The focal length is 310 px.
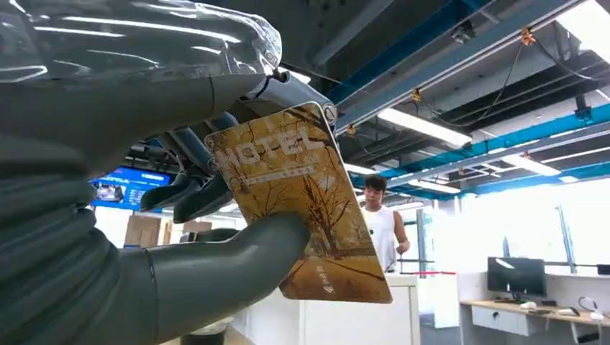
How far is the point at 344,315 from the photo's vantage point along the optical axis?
0.43 metres

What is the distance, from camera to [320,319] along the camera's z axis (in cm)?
41.0

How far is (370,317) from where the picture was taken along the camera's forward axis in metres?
0.44

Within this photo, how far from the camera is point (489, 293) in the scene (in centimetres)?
251.1

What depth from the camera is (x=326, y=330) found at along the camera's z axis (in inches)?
16.15

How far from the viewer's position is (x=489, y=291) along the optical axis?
251.4 cm

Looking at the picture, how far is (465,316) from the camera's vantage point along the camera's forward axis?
2.43 meters

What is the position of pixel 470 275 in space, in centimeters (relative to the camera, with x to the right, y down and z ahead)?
(131.8, 83.6, 252.1)

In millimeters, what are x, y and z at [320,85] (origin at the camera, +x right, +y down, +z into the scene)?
(113, -973, 3364)

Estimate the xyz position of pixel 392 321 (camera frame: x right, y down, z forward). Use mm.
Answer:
(123, 221, 459)

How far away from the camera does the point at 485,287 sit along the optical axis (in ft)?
8.28

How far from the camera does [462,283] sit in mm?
2481
